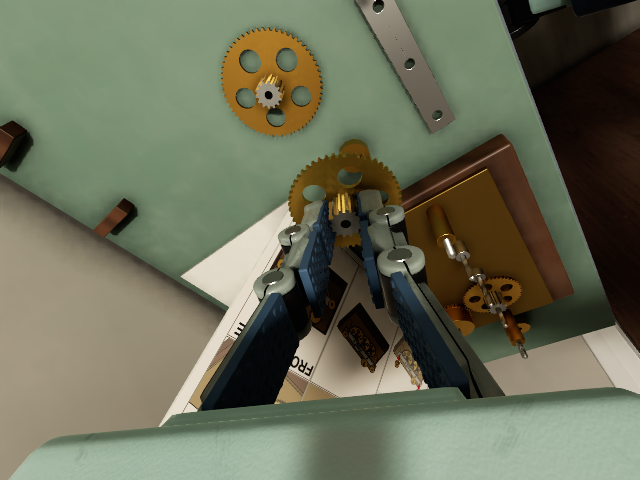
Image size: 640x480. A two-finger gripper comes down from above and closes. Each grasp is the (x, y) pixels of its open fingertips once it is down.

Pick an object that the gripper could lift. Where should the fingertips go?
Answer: [[99, 204], [132, 225]]

